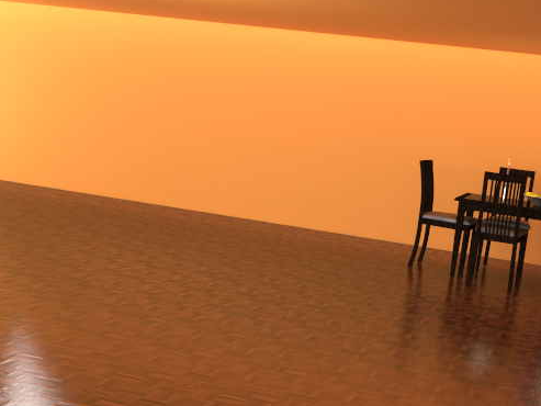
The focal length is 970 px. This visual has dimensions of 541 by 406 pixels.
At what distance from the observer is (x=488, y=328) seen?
5355mm

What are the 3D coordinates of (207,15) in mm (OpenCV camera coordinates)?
(-503, -1507, 7920)

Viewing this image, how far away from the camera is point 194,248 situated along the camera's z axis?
22.8ft

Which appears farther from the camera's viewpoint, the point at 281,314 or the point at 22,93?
the point at 22,93

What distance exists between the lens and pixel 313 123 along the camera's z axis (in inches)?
345

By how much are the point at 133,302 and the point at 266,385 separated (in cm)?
140

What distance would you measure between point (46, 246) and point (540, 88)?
14.1 ft

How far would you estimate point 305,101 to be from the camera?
345 inches

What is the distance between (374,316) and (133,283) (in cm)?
136

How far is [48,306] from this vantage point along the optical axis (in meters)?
4.68

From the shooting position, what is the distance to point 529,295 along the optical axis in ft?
21.7

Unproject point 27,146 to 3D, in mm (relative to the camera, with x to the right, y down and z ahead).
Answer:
(-2387, -554, 9679)

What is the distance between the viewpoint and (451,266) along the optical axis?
703cm

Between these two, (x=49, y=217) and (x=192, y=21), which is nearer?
(x=49, y=217)

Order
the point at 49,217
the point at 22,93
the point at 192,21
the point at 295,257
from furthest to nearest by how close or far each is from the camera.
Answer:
1. the point at 22,93
2. the point at 192,21
3. the point at 49,217
4. the point at 295,257

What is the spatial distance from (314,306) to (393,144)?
11.2ft

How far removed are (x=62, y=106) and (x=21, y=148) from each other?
2.01 feet

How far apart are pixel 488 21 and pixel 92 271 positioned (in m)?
2.74

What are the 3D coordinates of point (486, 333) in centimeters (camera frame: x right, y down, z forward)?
(117, 71, 523)

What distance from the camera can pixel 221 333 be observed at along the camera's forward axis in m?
4.55

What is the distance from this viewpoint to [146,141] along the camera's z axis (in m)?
9.27

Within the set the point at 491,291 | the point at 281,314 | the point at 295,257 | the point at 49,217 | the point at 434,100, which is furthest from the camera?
the point at 434,100
